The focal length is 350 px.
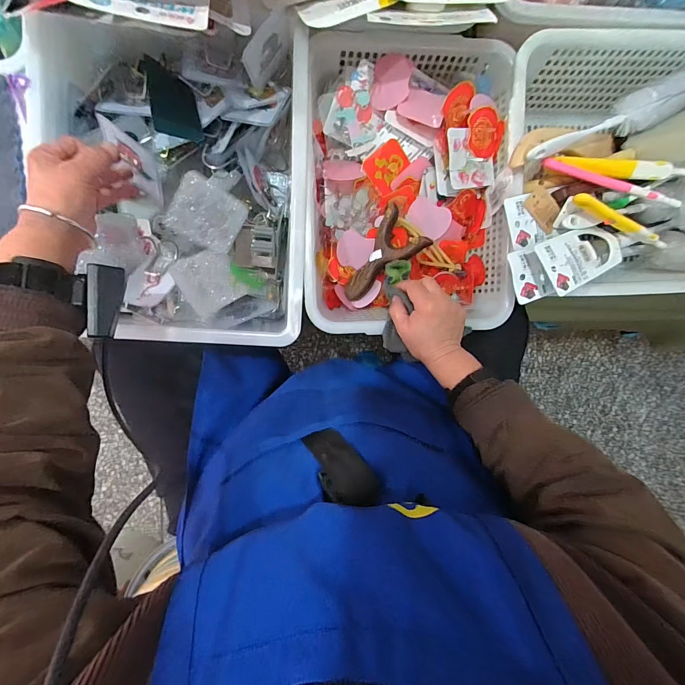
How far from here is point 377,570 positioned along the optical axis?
0.618ft

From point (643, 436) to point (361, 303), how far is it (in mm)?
1128

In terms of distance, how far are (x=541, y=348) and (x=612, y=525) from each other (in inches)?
36.56

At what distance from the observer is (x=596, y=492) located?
293 mm

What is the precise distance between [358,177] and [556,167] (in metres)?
0.27

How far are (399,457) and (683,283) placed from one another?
581 mm

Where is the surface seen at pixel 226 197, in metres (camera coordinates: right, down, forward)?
(-0.150, -0.189, 0.460)

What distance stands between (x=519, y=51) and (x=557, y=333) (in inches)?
33.01

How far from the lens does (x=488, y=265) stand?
0.53 meters

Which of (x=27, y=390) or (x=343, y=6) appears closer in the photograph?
(x=27, y=390)

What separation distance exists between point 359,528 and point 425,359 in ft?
0.87

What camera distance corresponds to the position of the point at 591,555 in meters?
0.23

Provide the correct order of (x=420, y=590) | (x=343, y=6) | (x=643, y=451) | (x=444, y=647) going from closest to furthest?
1. (x=444, y=647)
2. (x=420, y=590)
3. (x=343, y=6)
4. (x=643, y=451)

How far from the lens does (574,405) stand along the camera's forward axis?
1.10 meters

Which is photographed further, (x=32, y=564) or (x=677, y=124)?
(x=677, y=124)

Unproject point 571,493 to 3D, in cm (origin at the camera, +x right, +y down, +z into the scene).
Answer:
(19.5, 12.9, 30.1)

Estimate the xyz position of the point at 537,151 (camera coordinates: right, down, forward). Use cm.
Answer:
(24.2, -23.7, 43.8)

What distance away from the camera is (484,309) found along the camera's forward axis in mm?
531

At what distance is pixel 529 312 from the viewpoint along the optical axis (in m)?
1.35

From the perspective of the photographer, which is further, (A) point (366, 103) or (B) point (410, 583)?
(A) point (366, 103)

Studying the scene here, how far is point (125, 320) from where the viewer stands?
0.46 m

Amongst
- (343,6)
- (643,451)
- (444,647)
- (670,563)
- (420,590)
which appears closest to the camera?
(444,647)

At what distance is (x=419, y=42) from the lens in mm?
467
